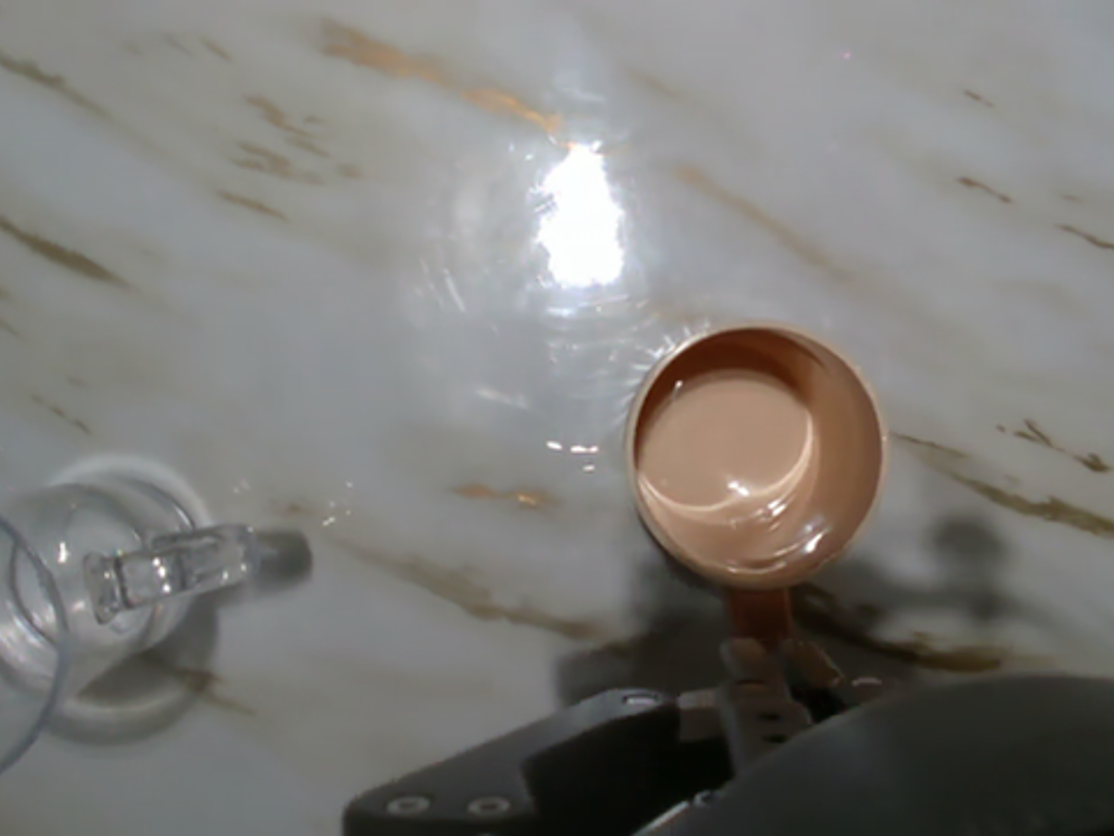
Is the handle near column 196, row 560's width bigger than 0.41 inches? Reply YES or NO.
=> YES.
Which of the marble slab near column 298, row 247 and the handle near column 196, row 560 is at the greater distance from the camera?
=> It would be the marble slab.
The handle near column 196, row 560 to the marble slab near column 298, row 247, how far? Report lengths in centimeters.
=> roughly 13.7 centimeters
